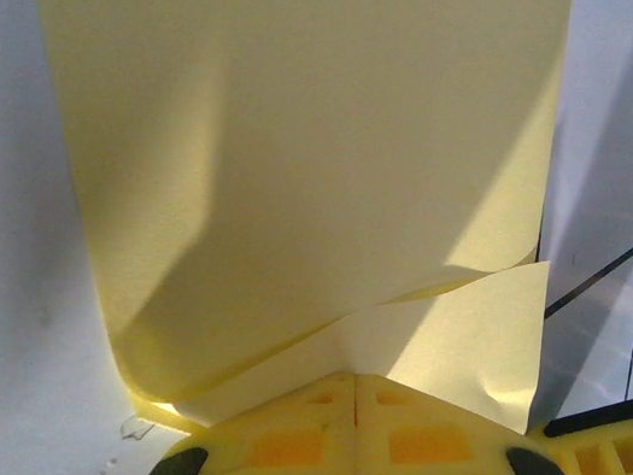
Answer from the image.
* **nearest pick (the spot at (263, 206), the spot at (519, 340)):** the spot at (263, 206)
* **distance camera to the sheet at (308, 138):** 7.6cm
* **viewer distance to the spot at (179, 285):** 6.8cm
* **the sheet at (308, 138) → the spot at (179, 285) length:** 3.0cm
